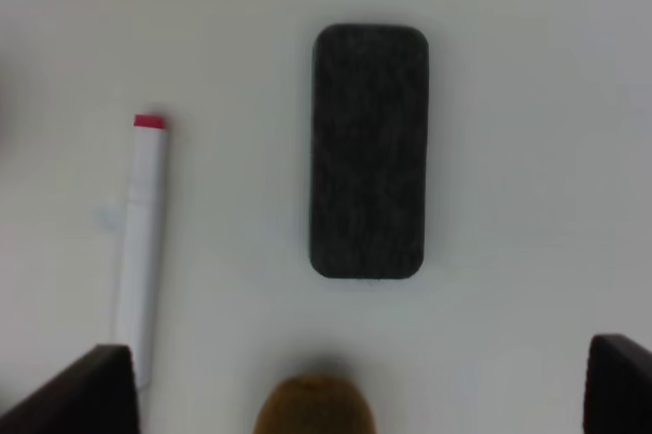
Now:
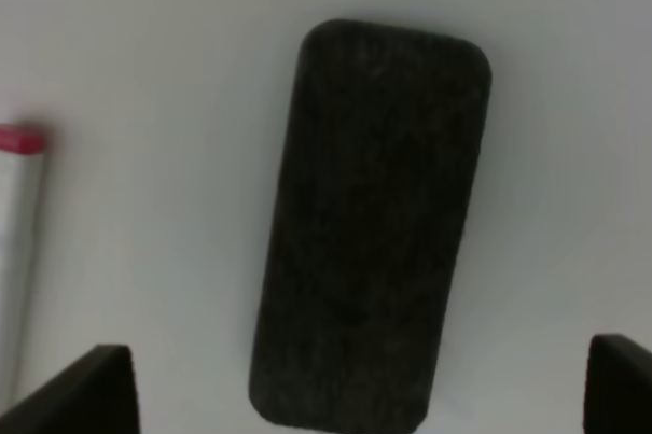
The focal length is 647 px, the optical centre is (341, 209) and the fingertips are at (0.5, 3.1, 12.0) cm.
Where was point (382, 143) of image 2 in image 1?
[371, 92]
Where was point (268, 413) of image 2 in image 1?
[324, 270]
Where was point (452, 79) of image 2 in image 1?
[404, 48]
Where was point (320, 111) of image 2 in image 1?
[330, 75]
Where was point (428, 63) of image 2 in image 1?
[389, 41]
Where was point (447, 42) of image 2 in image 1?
[398, 29]
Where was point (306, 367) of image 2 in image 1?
[345, 236]
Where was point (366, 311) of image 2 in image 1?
[378, 195]
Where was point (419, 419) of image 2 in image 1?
[419, 262]
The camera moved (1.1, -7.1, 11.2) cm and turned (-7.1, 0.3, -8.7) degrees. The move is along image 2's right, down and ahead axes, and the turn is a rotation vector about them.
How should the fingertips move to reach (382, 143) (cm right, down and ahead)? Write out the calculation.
In image 1: (371, 92)
Lens distortion: small
Without the rotation = (371, 92) rotated by (7.1, -0.3, 8.7) degrees = (393, 13)
Disparity in y = 13 - 143 = -130 px
Pixels from centre = 13 - 209 = -196 px
Depth = (focal length * move down - pixels from centre * move ahead) / disparity = (647 * (-7.1) - (-196) * 11.2) / (-130) = (-4593.7 - (-2195.2)) / (-130) = -2398.5 / (-130) = 18.4 cm
Right of the camera = (x - centre x) * depth / focal length = (382 - 341) * 18.4 / 647 = 1.2 cm
Down from the camera = (y - centre y) * depth / focal length = (143 - 209) * 18.4 / 647 = -1.9 cm
Offset = (right, down, depth) - fingertips = (1.2, -1.9, 18.4) - (0.5, 3.1, 12.0) = (0.7, -5.0, 6.4) cm
If I closed now, would that point be between the fingertips? no
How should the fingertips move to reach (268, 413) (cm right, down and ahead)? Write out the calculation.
In image 1: (324, 270)
Lens distortion: small
Without the rotation = (324, 270) rotated by (7.1, -0.3, 8.7) degrees = (318, 186)
Disparity in y = 186 - 413 = -227 px
Pixels from centre = 186 - 209 = -23 px
Depth = (focal length * move down - pixels from centre * move ahead) / disparity = (647 * (-7.1) - (-23) * 11.2) / (-227) = (-4593.7 - (-257.6)) / (-227) = -4336.1 / (-227) = 19.1 cm
Right of the camera = (x - centre x) * depth / focal length = (268 - 341) * 19.1 / 647 = -2.2 cm
Down from the camera = (y - centre y) * depth / focal length = (413 - 209) * 19.1 / 647 = 6.0 cm
Offset = (right, down, depth) - fingertips = (-2.2, 6.0, 19.1) - (0.5, 3.1, 12.0) = (-2.7, 2.9, 7.1) cm
If I closed now, would that point be between the fingertips? no
